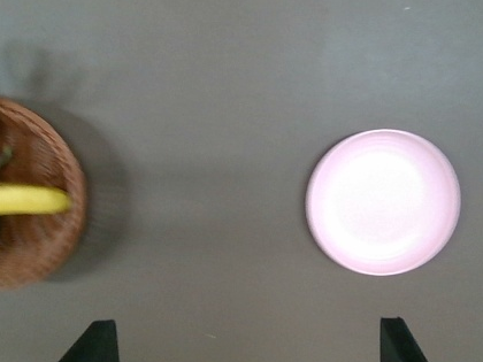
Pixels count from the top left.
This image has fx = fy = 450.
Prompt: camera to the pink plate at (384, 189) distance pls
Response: The camera is separated from the pink plate at (384, 189) by 24 in.

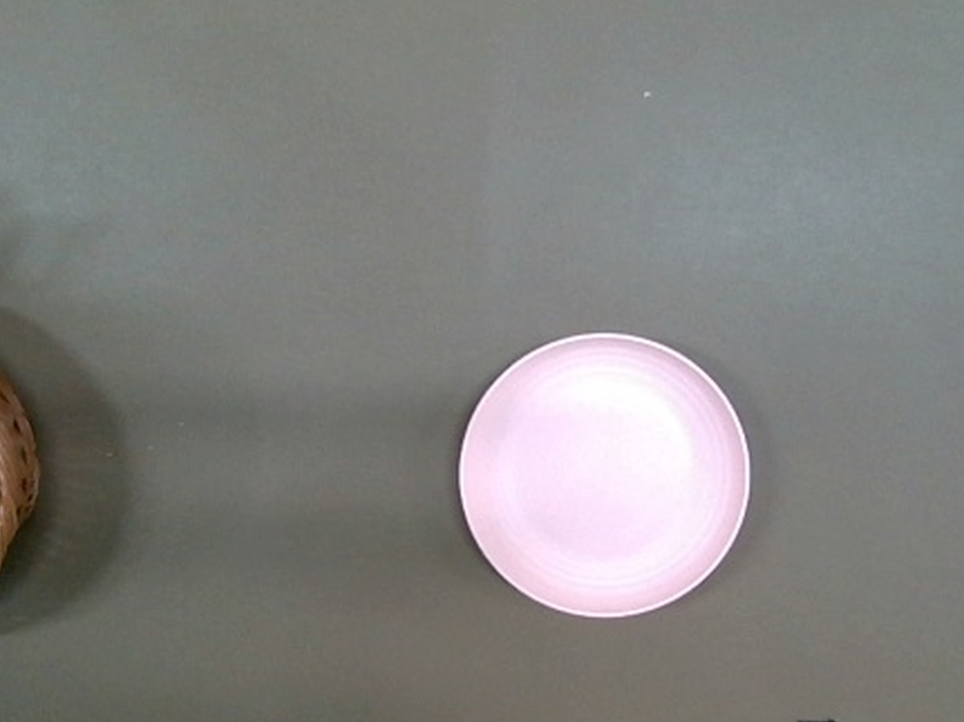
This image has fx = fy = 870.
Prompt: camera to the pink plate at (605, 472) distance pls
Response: The camera is separated from the pink plate at (605, 472) by 24 in.

